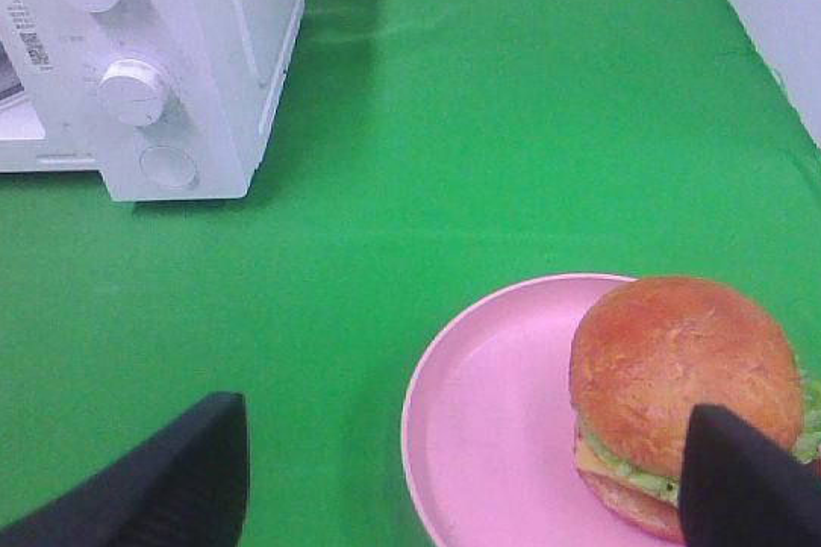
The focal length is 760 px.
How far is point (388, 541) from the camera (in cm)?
36.8
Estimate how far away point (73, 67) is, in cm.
45.6
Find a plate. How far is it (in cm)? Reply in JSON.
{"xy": [505, 505], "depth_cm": 37.1}
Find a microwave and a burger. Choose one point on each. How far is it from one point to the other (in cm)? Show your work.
Microwave: at (141, 32), depth ≈ 44.2 cm
Burger: at (662, 346), depth ≈ 32.8 cm
Difference in the image plane ≈ 32.1 cm
Depth difference = 44.2 - 32.8 = 11.4 cm
Distance = √(difference in the image plane² + depth difference²) = √(32.1² + 11.4²) = 34.1 cm
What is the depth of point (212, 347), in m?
0.455
